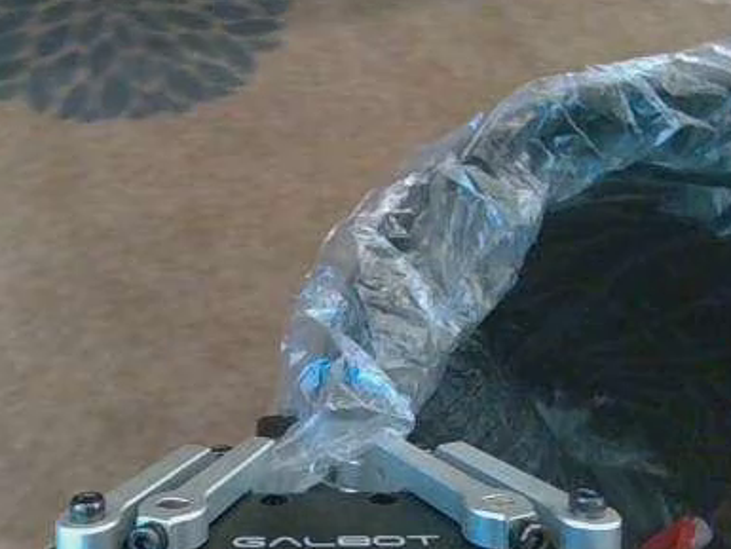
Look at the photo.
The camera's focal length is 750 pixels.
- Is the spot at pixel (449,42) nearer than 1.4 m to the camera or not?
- Yes.
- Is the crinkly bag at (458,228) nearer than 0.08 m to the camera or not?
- No.
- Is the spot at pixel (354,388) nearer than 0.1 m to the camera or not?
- No.
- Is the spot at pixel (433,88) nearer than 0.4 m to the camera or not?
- No.
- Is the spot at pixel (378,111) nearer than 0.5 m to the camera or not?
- No.
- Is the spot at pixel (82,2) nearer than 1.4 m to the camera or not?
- Yes.
